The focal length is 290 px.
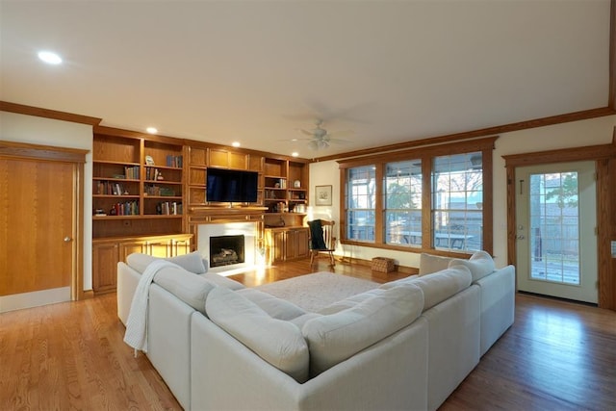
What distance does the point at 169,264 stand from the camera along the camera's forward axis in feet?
8.34

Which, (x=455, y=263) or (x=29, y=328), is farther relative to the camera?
(x=29, y=328)

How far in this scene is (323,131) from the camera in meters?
4.16

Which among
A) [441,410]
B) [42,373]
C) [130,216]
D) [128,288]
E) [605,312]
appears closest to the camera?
[441,410]

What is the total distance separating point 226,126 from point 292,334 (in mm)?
4104

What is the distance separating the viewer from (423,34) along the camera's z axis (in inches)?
86.7

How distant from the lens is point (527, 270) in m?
4.45

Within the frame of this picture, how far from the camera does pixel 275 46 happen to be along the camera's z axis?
2377 mm

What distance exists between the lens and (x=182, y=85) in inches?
122

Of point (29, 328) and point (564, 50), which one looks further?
point (29, 328)

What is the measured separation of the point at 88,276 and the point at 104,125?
233 centimetres

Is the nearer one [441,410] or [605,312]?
[441,410]

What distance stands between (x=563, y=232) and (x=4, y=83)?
23.3 ft

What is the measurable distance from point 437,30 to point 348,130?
9.19 feet

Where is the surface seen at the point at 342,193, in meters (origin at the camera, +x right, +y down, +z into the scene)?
(0.83, -0.28, 7.07)

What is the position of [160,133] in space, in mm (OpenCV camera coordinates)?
(-2602, -1271, 5137)

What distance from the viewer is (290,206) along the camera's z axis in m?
7.64

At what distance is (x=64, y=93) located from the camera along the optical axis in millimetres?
3320

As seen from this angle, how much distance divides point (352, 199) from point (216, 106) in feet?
13.6

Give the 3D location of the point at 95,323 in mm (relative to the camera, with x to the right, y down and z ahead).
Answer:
(-2413, 1346, 3316)

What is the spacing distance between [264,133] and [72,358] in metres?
3.86

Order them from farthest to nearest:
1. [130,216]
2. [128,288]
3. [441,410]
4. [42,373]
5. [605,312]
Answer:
1. [130,216]
2. [605,312]
3. [128,288]
4. [42,373]
5. [441,410]

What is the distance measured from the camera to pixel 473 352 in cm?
233
